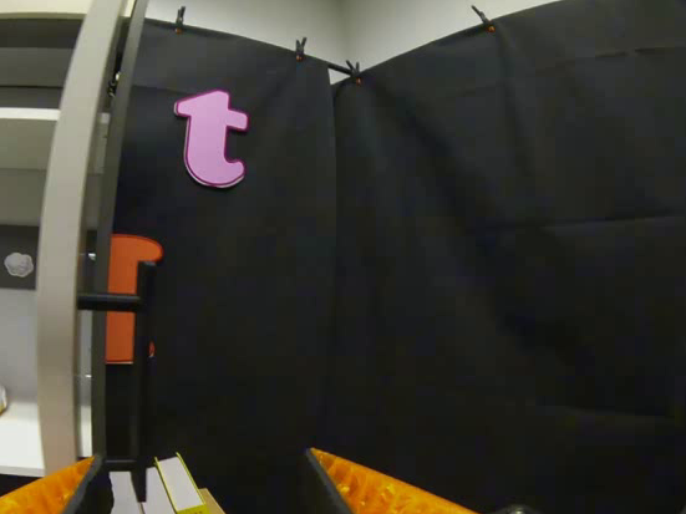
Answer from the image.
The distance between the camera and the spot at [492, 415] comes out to 706 mm.
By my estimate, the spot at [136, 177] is 760 mm from the camera.
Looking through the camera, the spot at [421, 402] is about 815 mm away.
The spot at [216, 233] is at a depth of 860 mm.
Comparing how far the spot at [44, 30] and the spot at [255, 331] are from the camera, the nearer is the spot at [44, 30].
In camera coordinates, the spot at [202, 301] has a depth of 834 mm.
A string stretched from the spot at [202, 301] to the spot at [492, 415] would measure 679 mm.
